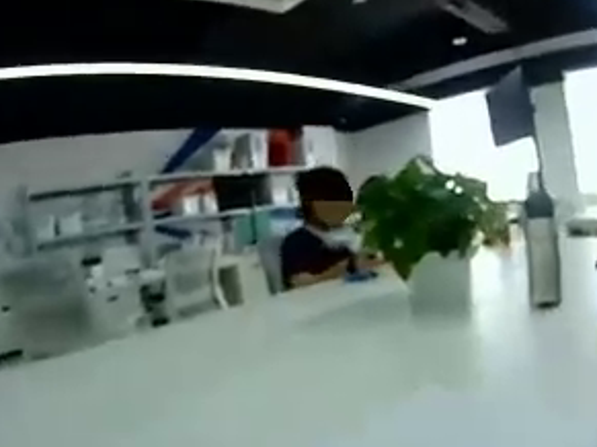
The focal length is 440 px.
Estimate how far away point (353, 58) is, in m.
4.714
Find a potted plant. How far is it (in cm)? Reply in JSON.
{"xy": [425, 216], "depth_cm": 88.4}
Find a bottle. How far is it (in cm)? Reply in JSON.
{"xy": [540, 208], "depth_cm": 81.1}
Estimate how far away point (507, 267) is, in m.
1.411
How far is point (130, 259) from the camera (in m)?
4.621
